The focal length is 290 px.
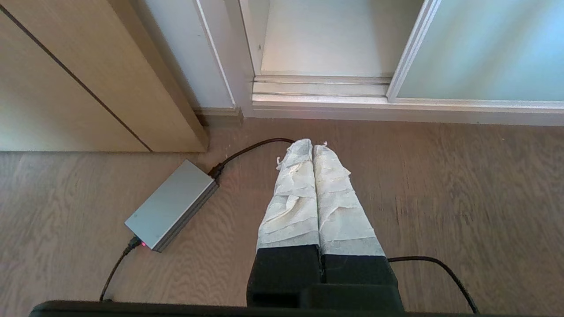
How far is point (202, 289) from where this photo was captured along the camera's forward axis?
0.656 meters

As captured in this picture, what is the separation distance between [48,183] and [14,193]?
92mm

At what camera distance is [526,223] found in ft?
2.276

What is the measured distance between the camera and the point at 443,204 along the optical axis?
0.722m

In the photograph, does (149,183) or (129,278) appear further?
(149,183)

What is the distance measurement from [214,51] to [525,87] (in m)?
0.746

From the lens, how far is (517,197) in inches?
28.37

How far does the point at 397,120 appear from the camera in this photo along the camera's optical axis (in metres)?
0.827

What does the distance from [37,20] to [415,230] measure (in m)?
0.815

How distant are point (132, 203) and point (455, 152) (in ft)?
2.879

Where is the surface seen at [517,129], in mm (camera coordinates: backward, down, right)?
(-802, -92, 662)

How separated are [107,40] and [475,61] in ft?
2.361

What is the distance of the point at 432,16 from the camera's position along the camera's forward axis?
53.6cm

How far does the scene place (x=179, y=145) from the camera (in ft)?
2.441

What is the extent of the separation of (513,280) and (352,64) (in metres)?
0.661

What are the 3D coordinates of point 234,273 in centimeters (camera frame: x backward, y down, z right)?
(-66.7, 25.9, -11.1)

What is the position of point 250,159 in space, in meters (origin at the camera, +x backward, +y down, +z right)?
(-0.794, -0.006, -0.086)

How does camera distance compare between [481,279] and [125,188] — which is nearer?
[481,279]

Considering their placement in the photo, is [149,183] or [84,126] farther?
[149,183]

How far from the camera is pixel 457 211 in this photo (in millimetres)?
712

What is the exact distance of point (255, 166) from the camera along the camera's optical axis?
78.4cm
